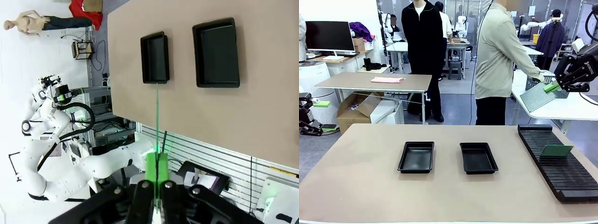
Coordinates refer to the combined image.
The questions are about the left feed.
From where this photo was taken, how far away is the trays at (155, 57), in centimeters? 69.1
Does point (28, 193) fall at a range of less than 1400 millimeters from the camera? yes
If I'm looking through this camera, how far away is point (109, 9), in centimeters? 259.1
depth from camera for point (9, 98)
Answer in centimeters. 255.4
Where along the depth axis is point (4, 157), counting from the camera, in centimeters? 257.1
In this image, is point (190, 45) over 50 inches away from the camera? no
